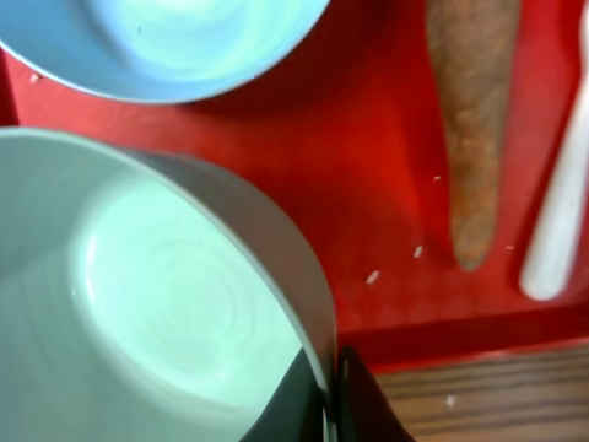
- pale blue bowl in view: yes
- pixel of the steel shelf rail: not in this picture
- depth gap the spot at pixel (560, 100) vs the spot at pixel (25, 289): 3cm
